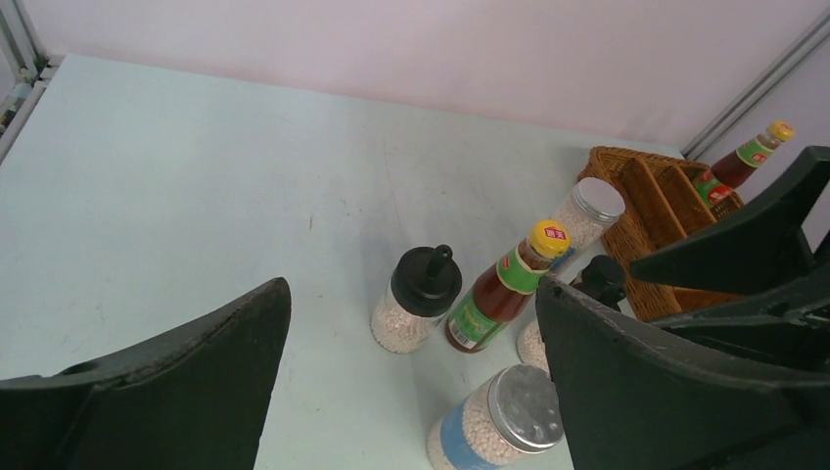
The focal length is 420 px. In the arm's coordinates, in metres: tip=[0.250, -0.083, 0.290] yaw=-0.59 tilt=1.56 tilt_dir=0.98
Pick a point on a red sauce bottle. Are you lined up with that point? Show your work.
Red sauce bottle: at (493, 303)
Spot straight below the gripper: (323, 458)
Gap right in the picture: about 0.128 m
Gap up in the picture: about 0.118 m
Picture right, in the arm's axes = (cos(yaw), sin(yaw)) = (cos(-0.59), sin(-0.59)) = (0.831, -0.556)
Picture up, in the arm's axes = (-sin(yaw), cos(yaw)) = (0.556, 0.831)
Move = gap right * picture right + gap up * picture up = 0.128 * (0.831, -0.556) + 0.118 * (0.556, 0.831) = (0.172, 0.027) m
Goal = tip + move = (0.250, -0.083) + (0.172, 0.027) = (0.422, -0.056) m
Distance to move = sqrt(0.172^2 + 0.027^2) = 0.174 m
Lined up (within 0.02 m)? 0.174 >= 0.02, so no
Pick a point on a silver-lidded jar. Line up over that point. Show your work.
Silver-lidded jar: at (502, 426)
Spot straight below the gripper: (323, 458)
Gap right in the picture: about 0.102 m
Gap up in the picture: about -0.003 m
Picture right, in the arm's axes = (cos(yaw), sin(yaw)) = (cos(-0.59), sin(-0.59)) = (0.831, -0.556)
Picture up, in the arm's axes = (-sin(yaw), cos(yaw)) = (0.556, 0.831)
Move = gap right * picture right + gap up * picture up = 0.102 * (0.831, -0.556) + (-0.003) * (0.556, 0.831) = (0.083, -0.059) m
Goal = tip + move = (0.250, -0.083) + (0.083, -0.059) = (0.333, -0.142) m
Distance to move = sqrt(0.083^2 + (-0.059)^2) = 0.102 m
Already lined up (within 0.02 m)? 0.102 >= 0.02, so no
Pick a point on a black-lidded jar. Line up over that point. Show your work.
Black-lidded jar: at (425, 283)
Spot straight below the gripper: (323, 458)
Gap right in the picture: about 0.058 m
Gap up in the picture: about 0.120 m
Picture right, in the arm's axes = (cos(yaw), sin(yaw)) = (cos(-0.59), sin(-0.59)) = (0.831, -0.556)
Picture up, in the arm's axes = (-sin(yaw), cos(yaw)) = (0.556, 0.831)
Move = gap right * picture right + gap up * picture up = 0.058 * (0.831, -0.556) + 0.120 * (0.556, 0.831) = (0.115, 0.067) m
Goal = tip + move = (0.250, -0.083) + (0.115, 0.067) = (0.365, -0.016) m
Distance to move = sqrt(0.115^2 + 0.067^2) = 0.133 m
Already lined up (within 0.02 m)? 0.133 >= 0.02, so no
